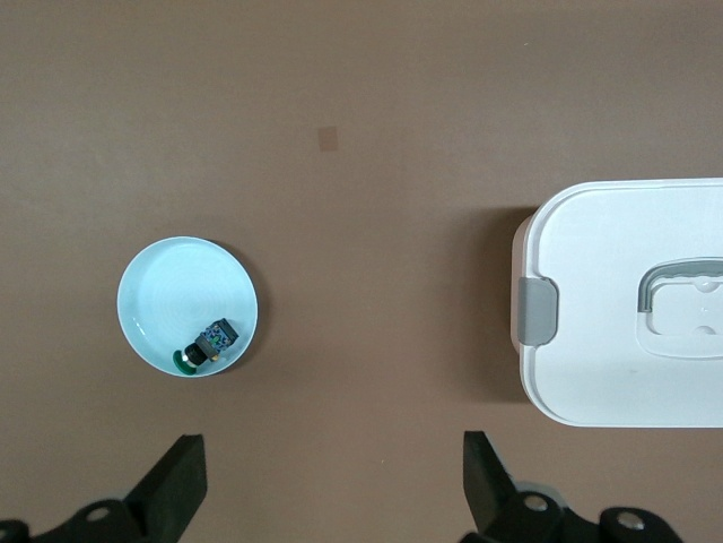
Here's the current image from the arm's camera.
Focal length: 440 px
The camera depth at the light blue plate at pixel (158, 294) is 579mm.
Of the two, the spot at (331, 372) and the spot at (563, 339), the farther is the spot at (331, 372).
The z-distance from the camera to the spot at (523, 296) is 414mm.
The estimated distance from the spot at (331, 372) to the spot at (694, 414) is 398mm.
The spot at (151, 249) has a depth from the camera of 561mm.
